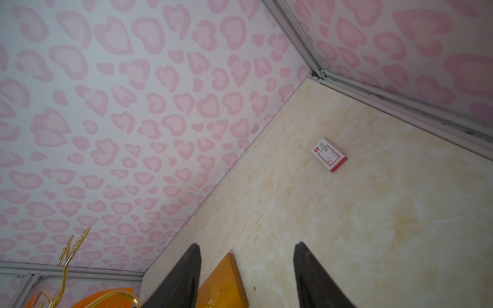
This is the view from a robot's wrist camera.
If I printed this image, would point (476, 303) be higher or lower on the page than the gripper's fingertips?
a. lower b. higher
a

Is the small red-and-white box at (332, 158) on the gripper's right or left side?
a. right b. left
a

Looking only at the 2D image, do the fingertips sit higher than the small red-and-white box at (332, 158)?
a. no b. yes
a

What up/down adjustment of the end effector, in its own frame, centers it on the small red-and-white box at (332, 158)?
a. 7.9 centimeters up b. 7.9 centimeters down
b

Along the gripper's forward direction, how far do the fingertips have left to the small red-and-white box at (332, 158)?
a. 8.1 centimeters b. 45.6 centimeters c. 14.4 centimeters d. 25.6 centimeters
d

